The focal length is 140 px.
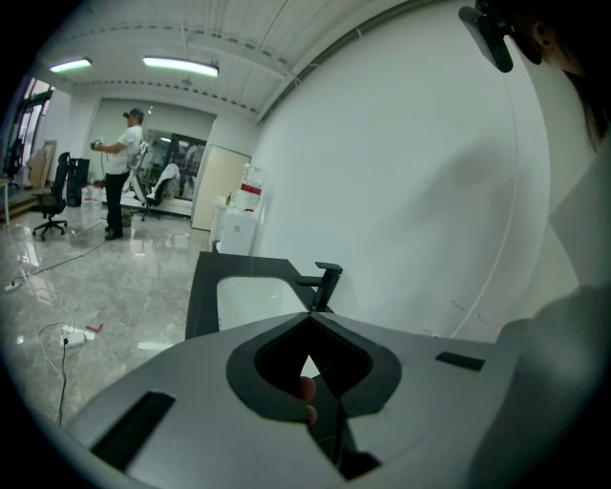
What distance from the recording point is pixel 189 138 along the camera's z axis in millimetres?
2210

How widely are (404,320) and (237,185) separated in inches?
128.37

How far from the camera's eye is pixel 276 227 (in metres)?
1.036

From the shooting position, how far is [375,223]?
423 millimetres

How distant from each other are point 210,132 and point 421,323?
416.3cm

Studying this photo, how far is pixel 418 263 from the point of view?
30.9 cm

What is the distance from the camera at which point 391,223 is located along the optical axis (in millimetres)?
381

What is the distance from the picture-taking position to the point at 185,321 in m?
0.823

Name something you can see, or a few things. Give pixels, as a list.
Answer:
- person [119,173]

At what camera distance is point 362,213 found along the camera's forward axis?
0.468m

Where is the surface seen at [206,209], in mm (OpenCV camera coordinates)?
(-1992, -660, 2470)

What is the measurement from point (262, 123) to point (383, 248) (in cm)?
376.4

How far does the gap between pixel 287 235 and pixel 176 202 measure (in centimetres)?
332.4

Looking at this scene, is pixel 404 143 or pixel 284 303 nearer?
pixel 404 143

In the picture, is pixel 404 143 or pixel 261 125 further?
pixel 261 125

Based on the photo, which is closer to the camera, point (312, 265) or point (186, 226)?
point (312, 265)

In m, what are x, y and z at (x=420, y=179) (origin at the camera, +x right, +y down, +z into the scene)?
(0.310, -0.176, 0.316)

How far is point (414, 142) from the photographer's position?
323mm
